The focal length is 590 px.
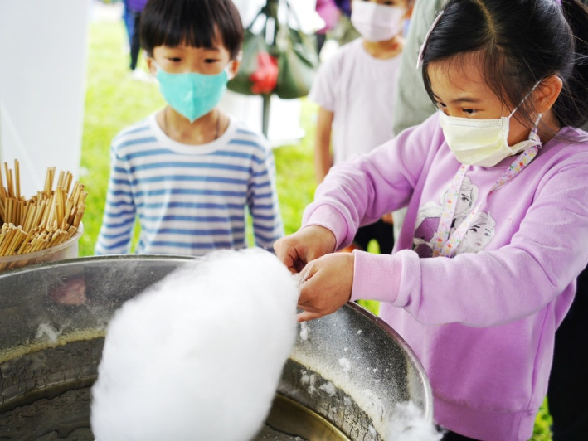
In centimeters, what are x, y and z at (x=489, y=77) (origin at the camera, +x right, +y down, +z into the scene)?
(30, -22, 91)

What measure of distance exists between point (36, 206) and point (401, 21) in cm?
140

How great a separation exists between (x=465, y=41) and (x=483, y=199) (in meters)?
0.27

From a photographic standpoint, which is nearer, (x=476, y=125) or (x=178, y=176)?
(x=476, y=125)

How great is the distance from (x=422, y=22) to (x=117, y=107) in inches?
160

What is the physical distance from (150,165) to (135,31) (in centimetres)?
117

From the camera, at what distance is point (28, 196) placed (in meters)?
2.61

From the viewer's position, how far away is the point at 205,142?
1.67 meters

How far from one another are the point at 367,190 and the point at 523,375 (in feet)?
1.42

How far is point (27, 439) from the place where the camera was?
2.75 ft

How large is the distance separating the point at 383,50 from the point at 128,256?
1.42m

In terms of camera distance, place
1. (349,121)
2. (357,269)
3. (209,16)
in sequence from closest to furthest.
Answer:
(357,269), (209,16), (349,121)

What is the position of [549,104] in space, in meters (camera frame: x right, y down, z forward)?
(0.42, -0.19, 0.95)

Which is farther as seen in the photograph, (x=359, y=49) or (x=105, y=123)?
(x=105, y=123)

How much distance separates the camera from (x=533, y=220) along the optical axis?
2.88 feet

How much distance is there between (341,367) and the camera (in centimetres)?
90

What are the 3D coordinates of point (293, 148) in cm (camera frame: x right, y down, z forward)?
(-1, -55, 451)

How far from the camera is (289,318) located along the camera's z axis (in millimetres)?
791

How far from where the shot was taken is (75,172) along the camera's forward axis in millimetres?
2743

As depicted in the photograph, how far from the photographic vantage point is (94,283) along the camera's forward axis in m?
1.02

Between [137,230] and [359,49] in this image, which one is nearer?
[359,49]

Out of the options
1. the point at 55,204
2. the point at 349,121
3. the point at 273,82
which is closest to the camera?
the point at 55,204

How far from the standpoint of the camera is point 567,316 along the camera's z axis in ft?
4.59
